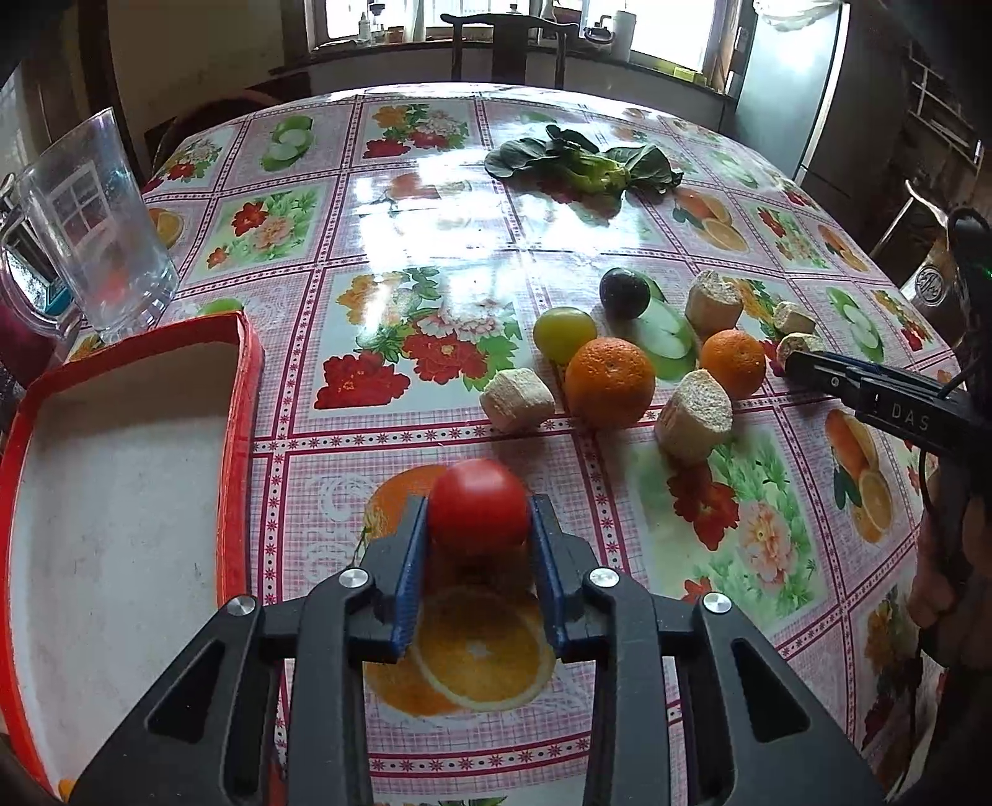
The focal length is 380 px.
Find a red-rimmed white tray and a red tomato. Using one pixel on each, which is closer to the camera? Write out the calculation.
Red-rimmed white tray: at (170, 451), depth ≈ 13.2 cm
Red tomato: at (477, 502), depth ≈ 10.5 cm
Comparison: 10.5 < 13.2
Answer: red tomato
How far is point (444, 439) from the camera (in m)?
0.148
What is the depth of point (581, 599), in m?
0.073
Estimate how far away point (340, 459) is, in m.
0.140
